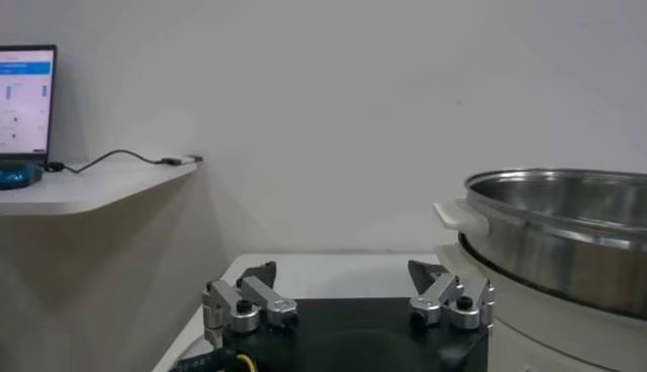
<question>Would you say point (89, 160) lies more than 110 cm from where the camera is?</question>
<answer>no</answer>
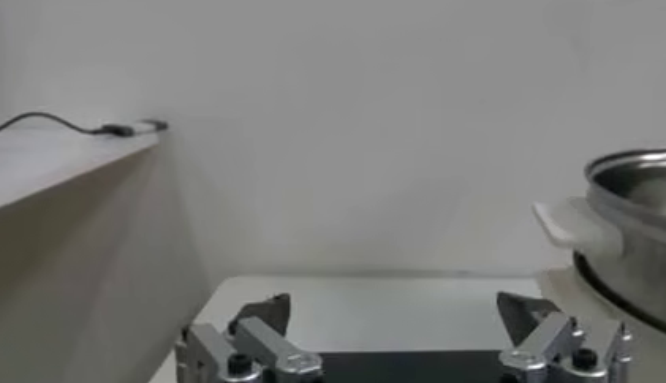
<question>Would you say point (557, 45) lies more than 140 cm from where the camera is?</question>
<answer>no</answer>
